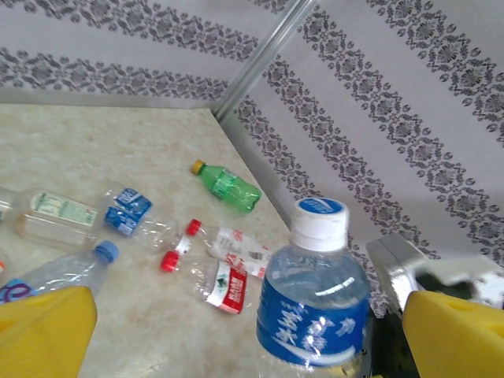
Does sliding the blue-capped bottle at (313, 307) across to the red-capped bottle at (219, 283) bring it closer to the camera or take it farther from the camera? Farther
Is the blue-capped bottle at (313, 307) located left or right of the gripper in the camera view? Right
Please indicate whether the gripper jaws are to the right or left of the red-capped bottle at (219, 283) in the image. Right
